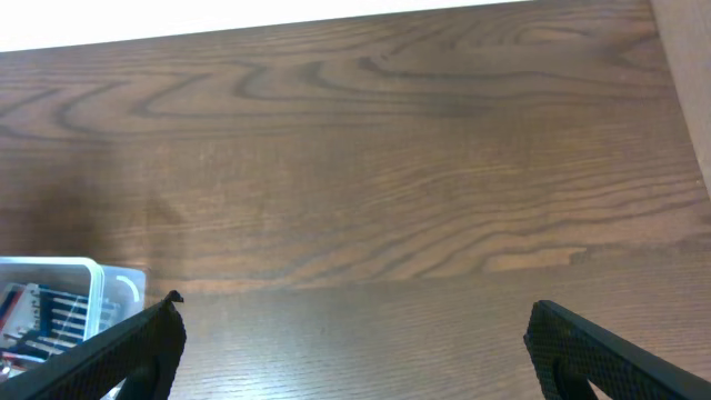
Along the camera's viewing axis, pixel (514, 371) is 15.3 inches out.
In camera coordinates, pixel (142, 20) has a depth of 17.9 inches.
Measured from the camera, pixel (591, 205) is 16.7 inches away.
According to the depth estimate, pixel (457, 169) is 17.3 inches from the camera.
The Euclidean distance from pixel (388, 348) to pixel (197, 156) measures 12.9 inches.
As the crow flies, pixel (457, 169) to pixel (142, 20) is 17.3 inches.
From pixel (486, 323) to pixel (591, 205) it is 7.5 inches.
